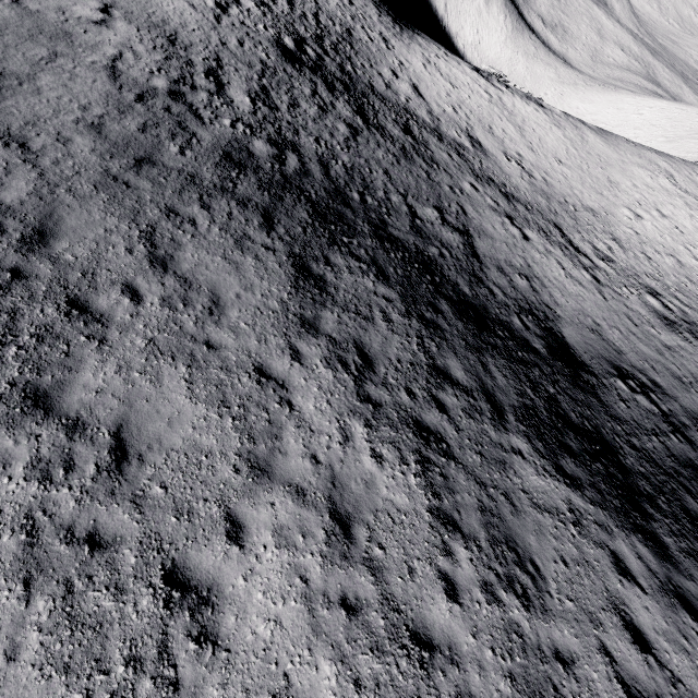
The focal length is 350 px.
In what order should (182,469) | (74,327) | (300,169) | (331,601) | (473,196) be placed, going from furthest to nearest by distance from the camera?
(473,196), (300,169), (74,327), (182,469), (331,601)

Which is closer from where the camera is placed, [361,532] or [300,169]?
[361,532]

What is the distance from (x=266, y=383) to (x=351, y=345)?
8.99ft

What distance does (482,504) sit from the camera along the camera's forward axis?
7.91 metres

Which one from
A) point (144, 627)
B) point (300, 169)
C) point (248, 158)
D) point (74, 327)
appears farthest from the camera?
point (300, 169)

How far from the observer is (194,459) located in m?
6.52

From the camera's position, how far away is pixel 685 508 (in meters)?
9.91

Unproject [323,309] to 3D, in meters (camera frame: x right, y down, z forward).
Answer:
(-0.75, -1.16, 10.20)

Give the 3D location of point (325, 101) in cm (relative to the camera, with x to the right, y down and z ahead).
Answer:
(-129, -1361, 1923)

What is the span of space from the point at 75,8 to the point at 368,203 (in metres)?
14.0

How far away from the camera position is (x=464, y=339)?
11.8 meters

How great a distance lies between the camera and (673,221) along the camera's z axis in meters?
28.5

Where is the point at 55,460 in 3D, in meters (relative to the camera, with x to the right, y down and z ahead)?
(-4.87, 1.85, 5.78)

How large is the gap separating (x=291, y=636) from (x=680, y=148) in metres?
99.4

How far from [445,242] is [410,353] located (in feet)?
26.1

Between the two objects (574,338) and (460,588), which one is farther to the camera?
(574,338)

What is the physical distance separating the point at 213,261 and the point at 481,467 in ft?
29.1

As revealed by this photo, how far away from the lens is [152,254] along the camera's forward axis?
29.3ft

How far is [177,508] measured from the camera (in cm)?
597

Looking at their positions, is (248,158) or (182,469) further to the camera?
(248,158)

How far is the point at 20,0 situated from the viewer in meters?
12.9

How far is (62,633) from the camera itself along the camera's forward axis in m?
4.68

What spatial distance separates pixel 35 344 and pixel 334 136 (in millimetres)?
15842
